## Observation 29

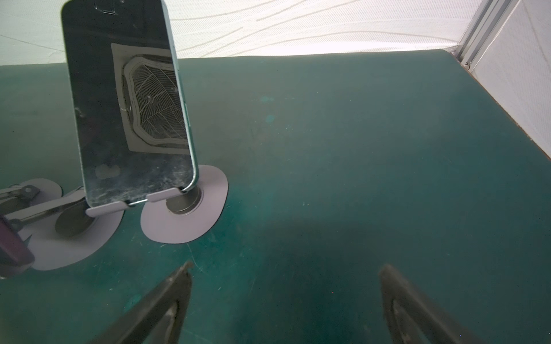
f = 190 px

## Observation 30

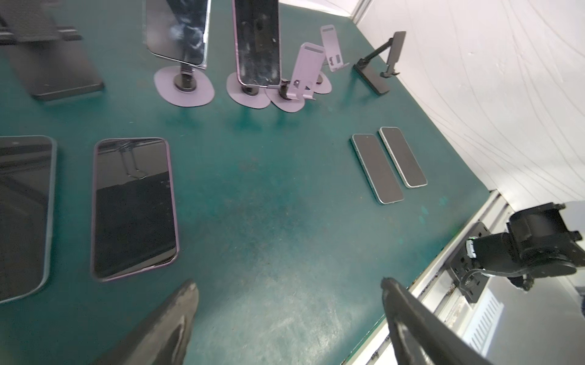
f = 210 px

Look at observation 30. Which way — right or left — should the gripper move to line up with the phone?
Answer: left
